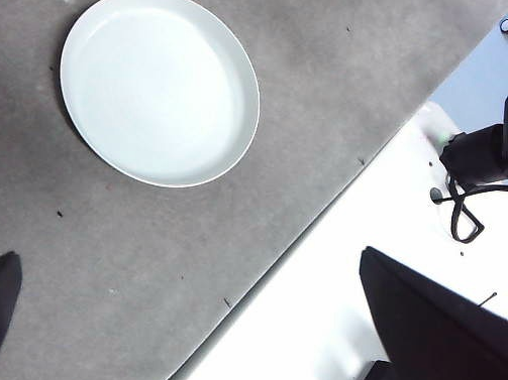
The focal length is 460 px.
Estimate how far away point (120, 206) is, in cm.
38.1
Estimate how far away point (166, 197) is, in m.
0.399
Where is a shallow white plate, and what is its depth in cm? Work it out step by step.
Position in the image: (161, 90)
Opposite edges: (81, 17), (239, 159)
Size in the image = sqrt((239 - 81)**2 + (159 - 17)**2) = 212 px
Actual size ~ 18.8 cm
Distance from the camera = focal length * actual size / size in the image = 460 * 18.8 / 212 = 40.8 cm
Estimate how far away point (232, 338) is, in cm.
38.8
